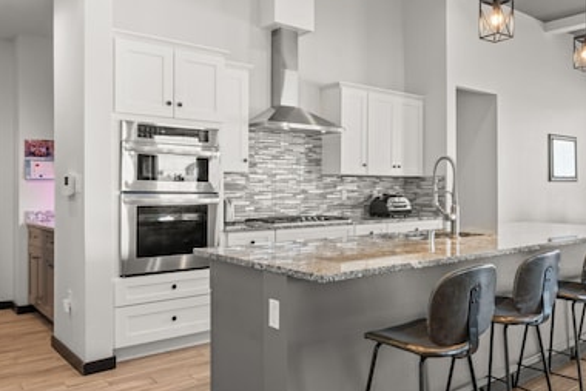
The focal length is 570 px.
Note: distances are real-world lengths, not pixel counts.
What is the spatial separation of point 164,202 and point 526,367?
2.65m

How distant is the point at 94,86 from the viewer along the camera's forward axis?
13.0 feet

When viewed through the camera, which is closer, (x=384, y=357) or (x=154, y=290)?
(x=384, y=357)

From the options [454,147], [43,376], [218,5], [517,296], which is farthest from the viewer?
[454,147]

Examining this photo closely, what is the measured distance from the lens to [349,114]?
567 cm

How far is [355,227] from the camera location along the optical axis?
17.5 ft

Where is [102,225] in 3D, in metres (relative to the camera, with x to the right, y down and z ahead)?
(-1.25, 0.20, 4.01)

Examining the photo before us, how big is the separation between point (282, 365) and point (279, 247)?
78 cm

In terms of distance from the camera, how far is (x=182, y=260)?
433cm

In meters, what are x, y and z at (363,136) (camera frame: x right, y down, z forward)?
(0.72, -0.60, 5.77)

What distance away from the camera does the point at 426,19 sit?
6298mm

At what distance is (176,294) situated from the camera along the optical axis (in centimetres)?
431

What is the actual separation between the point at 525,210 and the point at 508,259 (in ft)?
13.8

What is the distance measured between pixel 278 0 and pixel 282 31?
0.89 feet

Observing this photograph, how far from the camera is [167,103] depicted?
4.31 meters

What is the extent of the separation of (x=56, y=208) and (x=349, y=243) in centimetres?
256

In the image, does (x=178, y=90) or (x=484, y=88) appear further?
(x=484, y=88)

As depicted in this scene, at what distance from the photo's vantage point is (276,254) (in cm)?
266

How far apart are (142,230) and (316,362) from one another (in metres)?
2.14

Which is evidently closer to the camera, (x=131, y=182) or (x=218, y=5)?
(x=131, y=182)

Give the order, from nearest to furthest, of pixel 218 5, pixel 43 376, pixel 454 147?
pixel 43 376 → pixel 218 5 → pixel 454 147

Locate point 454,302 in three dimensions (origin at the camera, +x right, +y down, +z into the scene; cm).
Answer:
(61, 40, 210)

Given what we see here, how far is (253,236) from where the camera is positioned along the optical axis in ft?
15.3
